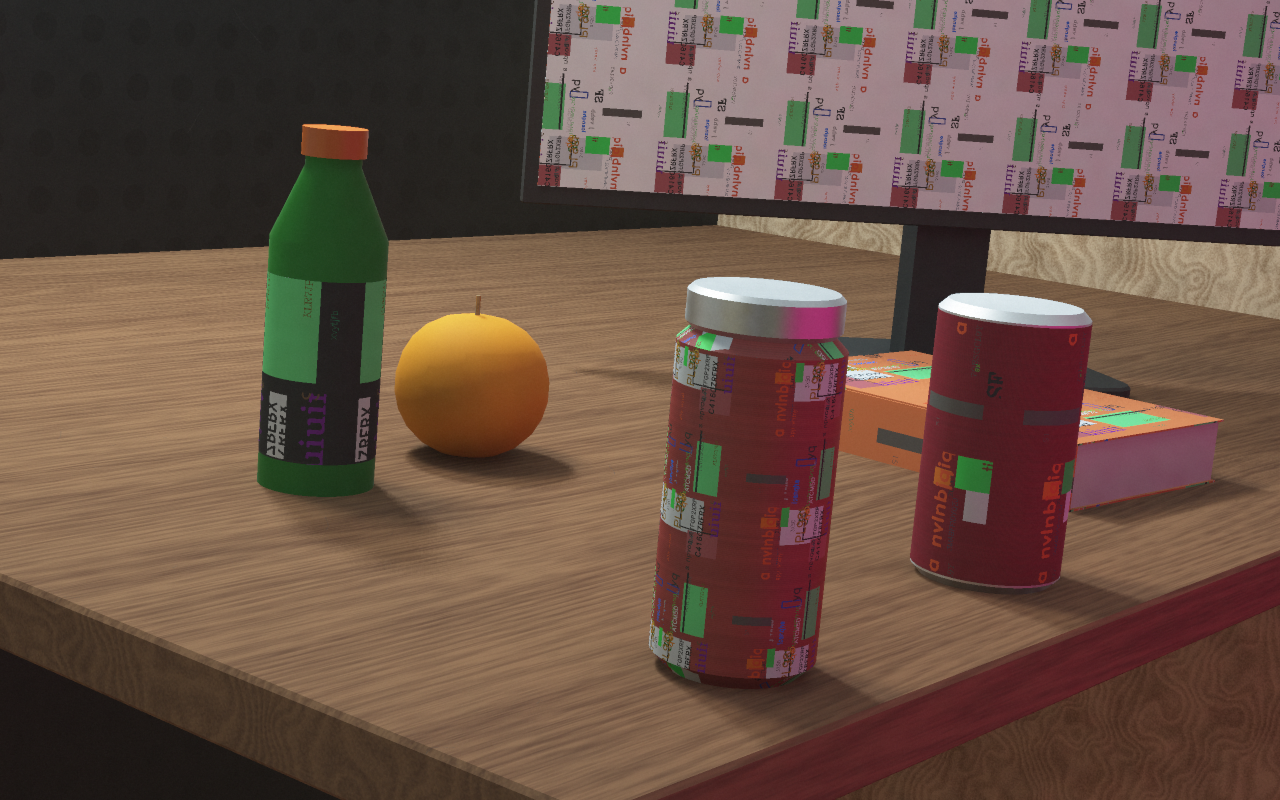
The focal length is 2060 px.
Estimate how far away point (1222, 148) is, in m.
1.449
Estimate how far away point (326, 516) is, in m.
0.915
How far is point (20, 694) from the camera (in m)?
1.674
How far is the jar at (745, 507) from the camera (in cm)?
72.9
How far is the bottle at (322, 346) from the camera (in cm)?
94.1
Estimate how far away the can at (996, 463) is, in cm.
88.8
